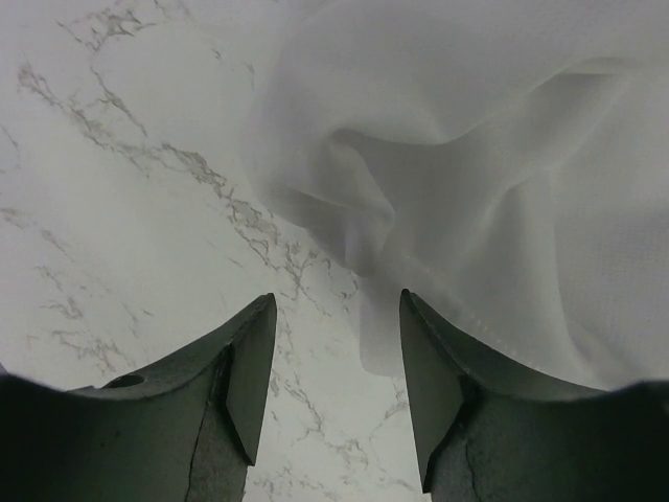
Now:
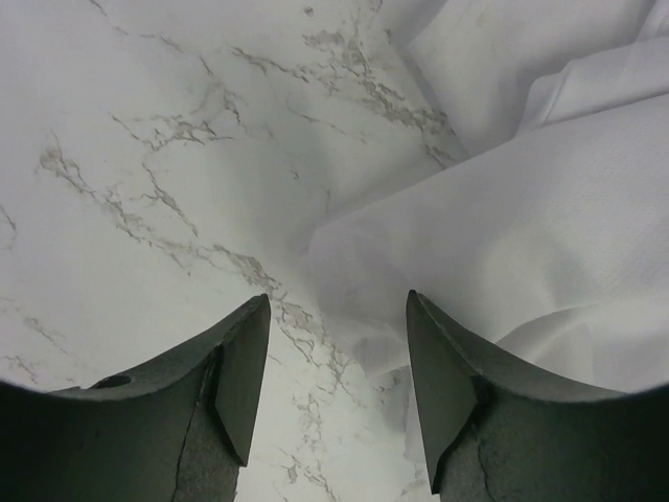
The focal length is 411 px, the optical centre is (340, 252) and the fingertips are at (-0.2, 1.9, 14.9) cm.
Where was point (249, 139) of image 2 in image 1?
[169, 22]
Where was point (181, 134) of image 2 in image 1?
[113, 29]
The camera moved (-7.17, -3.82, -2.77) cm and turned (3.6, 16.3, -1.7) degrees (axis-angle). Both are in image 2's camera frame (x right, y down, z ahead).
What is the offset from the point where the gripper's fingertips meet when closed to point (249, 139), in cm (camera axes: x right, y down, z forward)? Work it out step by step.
Same point in image 1: (169, 22)
Lens distortion: small
Without the rotation = (169, 22) rotated by (-3.6, -16.3, 1.7) degrees = (27, 10)
Disparity in x = 27 − 249 = -222 px
Pixels from centre = 27 − 340 = -313 px
Depth = (focal length × move right − pixels from centre × move ahead) ÷ disparity = (411 × (-7.17) − (-313) × (-2.77)) ÷ (-222) = (-2946.87 − 867.01) ÷ (-222) = -3813.88 ÷ (-222) = 17.2 cm
Right of the camera = (x − centre x) × depth ÷ focal length = (249 − 340) × 17.2 ÷ 411 = -3.8 cm
Down from the camera = (y − centre y) × depth ÷ focal length = (139 − 252) × 17.2 ÷ 411 = -4.7 cm
Offset = (right, down, depth) − fingertips = (-3.8, -4.7, 17.2) − (-0.2, 1.9, 14.9) = (-3.6, -6.6, 2.3) cm
Is that point where the fingertips would close? no
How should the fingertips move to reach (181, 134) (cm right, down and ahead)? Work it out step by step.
Same point in image 1: (113, 29)
Lens distortion: small
Without the rotation = (113, 29) rotated by (-3.6, -16.3, 1.7) degrees = (-52, 5)
Disparity in x = -52 − 181 = -233 px
Pixels from centre = -52 − 340 = -392 px
Depth = (focal length × move right − pixels from centre × move ahead) ÷ disparity = (411 × (-7.17) − (-392) × (-2.77)) ÷ (-233) = (-2946.87 − 1085.84) ÷ (-233) = -4032.71 ÷ (-233) = 17.3 cm
Right of the camera = (x − centre x) × depth ÷ focal length = (181 − 340) × 17.3 ÷ 411 = -6.7 cm
Down from the camera = (y − centre y) × depth ÷ focal length = (134 − 252) × 17.3 ÷ 411 = -5.0 cm
Offset = (right, down, depth) − fingertips = (-6.7, -5.0, 17.3) − (-0.2, 1.9, 14.9) = (-6.5, -6.9, 2.4) cm
Is that point where the fingertips would close? no
